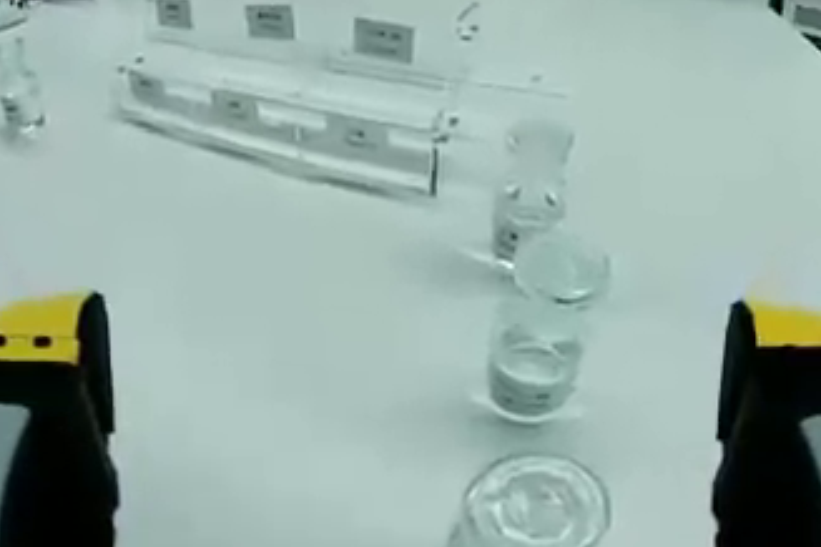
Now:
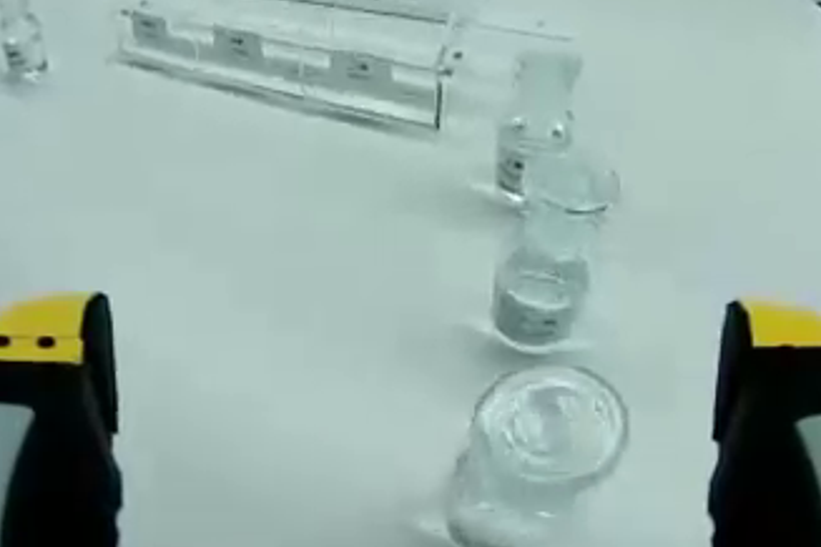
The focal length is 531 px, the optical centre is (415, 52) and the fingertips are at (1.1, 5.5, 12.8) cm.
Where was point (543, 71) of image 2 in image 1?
[537, 145]
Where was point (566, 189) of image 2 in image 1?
[557, 276]
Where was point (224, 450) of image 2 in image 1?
[224, 508]
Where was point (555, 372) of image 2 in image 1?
[544, 460]
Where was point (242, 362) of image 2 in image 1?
[240, 427]
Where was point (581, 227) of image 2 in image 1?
[572, 312]
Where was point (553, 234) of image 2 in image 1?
[545, 317]
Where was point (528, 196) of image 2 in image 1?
[522, 272]
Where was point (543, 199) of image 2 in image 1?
[534, 286]
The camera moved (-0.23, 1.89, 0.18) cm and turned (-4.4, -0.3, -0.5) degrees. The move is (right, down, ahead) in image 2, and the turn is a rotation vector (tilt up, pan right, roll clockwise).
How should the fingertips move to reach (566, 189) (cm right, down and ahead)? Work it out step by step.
Same point in image 1: (557, 276)
Lens distortion: too large to triangulate
Depth by eye ≈ 18.4 cm
Right of the camera ≈ 5.5 cm
Down from the camera ≈ 5.0 cm
Offset = (right, down, depth) − fingertips = (5.5, 5.0, 18.4) − (1.1, 5.5, 12.8) = (4.4, -0.5, 5.6) cm
If I closed now, would that point be between the fingertips? no
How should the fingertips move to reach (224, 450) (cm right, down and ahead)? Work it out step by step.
Same point in image 1: (224, 508)
Lens distortion: too large to triangulate
Depth by eye ≈ 16.0 cm
Right of the camera ≈ -7.8 cm
Down from the camera ≈ 16.2 cm
Offset = (right, down, depth) − fingertips = (-7.8, 16.2, 16.0) − (1.1, 5.5, 12.8) = (-8.9, 10.7, 3.2) cm
If I closed now, would that point be between the fingertips? no
